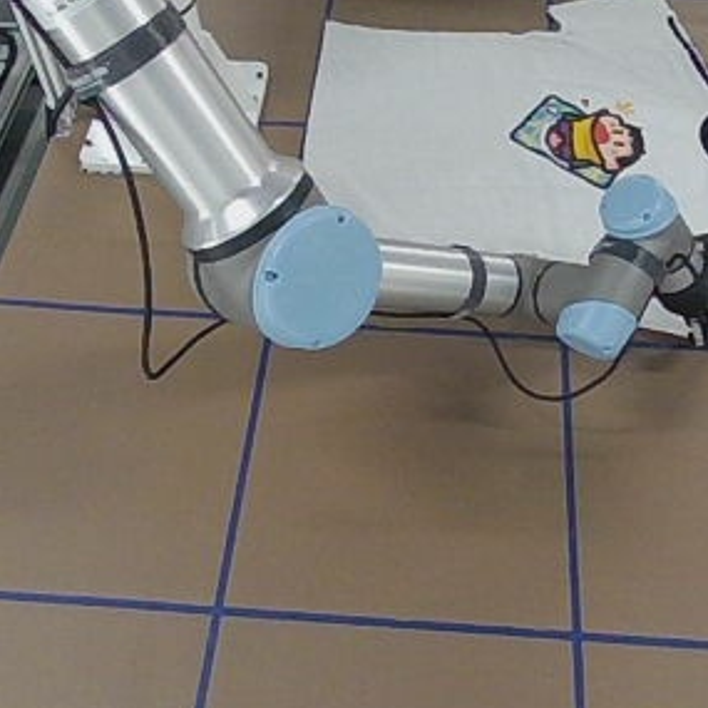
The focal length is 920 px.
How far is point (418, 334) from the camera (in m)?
1.240
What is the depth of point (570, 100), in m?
1.520
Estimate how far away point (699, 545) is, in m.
1.069
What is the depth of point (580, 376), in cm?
120.5
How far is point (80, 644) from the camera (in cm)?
100.3
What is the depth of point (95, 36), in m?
0.627
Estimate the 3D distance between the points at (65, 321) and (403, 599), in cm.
60.3
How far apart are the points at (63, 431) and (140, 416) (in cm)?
9.6
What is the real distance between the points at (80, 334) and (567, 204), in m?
0.724
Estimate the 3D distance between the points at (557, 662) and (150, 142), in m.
0.681
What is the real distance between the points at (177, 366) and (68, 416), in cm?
15.0
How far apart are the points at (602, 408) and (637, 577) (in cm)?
22.7
